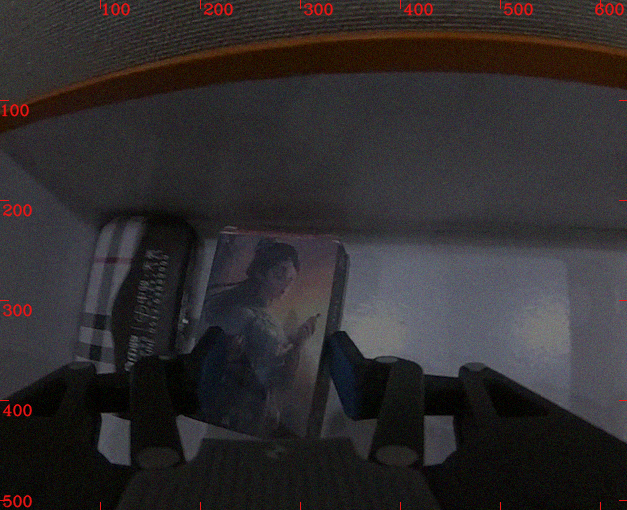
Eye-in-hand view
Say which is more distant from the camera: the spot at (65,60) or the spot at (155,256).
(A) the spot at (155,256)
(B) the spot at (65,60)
(A) the spot at (155,256)
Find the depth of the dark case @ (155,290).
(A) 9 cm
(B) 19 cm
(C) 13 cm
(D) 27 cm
(B) 19 cm
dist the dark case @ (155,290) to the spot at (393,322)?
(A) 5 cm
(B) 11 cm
(B) 11 cm
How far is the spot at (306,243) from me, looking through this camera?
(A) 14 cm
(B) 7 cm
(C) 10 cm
(A) 14 cm
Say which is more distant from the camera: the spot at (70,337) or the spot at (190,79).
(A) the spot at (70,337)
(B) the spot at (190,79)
(A) the spot at (70,337)
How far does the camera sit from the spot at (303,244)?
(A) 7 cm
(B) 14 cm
(B) 14 cm
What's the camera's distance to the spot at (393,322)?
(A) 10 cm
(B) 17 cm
(B) 17 cm
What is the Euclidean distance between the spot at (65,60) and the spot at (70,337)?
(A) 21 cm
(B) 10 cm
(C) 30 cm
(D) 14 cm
(D) 14 cm
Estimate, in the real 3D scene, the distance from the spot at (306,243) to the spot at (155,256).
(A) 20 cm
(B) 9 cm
(B) 9 cm
